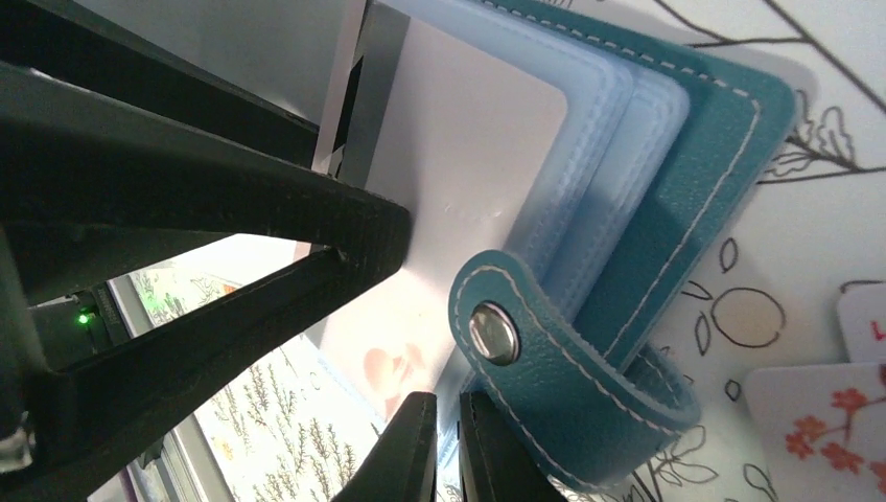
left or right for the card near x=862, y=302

Right.

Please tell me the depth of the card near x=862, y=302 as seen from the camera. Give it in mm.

Around 55 millimeters.

